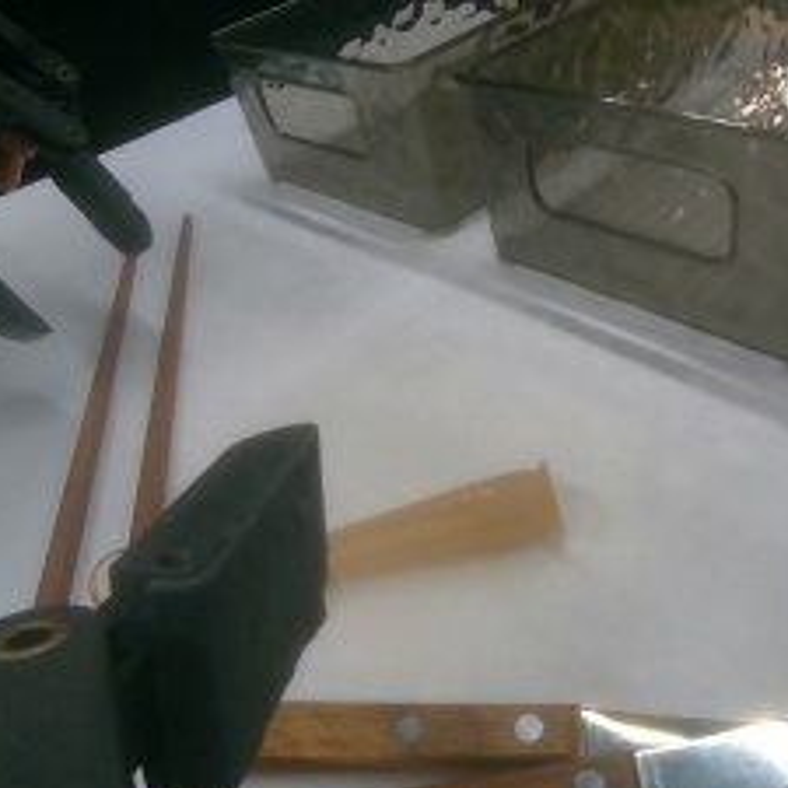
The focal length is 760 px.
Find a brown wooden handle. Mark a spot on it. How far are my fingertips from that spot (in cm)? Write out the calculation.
Where the fingertips would meet: pixel (560, 464), depth ≈ 11.2 cm
Brown wooden handle: pixel (323, 737), depth ≈ 16.8 cm
Ahead = object depth - fingertip depth = 16.8 - 11.2 = 5.6 cm
Right of the fingertips ≈ -4.8 cm
Down from the fingertips ≈ 6.3 cm
Straight-line distance = √(ahead² + right² + down²) = √(5.6² + (-4.8)² + 6.3²) = 9.7 cm
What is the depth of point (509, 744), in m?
0.159
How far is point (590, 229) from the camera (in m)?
0.273
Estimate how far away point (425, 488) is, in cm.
23.5
